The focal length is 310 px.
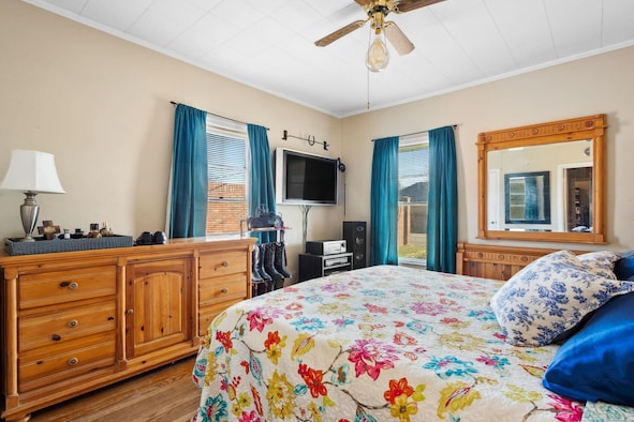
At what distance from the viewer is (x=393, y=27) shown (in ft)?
6.91

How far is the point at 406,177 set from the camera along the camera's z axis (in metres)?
4.21

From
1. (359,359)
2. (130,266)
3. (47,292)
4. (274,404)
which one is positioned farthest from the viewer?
(130,266)

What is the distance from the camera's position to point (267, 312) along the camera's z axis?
1.51m

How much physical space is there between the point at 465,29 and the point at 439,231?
2.09m

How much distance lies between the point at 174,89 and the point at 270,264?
2.02 meters

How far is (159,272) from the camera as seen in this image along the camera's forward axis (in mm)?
2347

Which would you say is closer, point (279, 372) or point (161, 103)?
point (279, 372)

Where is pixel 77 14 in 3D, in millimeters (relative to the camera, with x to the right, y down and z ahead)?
(-1831, -1503, 2389)

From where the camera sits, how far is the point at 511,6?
231cm

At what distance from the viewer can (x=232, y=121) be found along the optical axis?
11.4 feet

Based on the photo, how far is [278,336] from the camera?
4.42ft

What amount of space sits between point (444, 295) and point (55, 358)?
7.91 feet

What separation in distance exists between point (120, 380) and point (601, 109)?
4609mm

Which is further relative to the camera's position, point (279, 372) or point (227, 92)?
point (227, 92)

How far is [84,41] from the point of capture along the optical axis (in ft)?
8.04

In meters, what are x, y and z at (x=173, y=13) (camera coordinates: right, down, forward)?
(-1.09, -1.49, 2.37)

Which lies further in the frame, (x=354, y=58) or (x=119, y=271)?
(x=354, y=58)

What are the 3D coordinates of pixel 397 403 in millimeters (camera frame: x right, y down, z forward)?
(251, 602, 963)

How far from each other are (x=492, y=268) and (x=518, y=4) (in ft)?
8.03

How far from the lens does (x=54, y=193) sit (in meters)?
2.12

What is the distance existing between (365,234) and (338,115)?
1.89m

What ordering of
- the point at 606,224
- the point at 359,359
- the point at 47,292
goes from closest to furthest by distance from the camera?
the point at 359,359 < the point at 47,292 < the point at 606,224
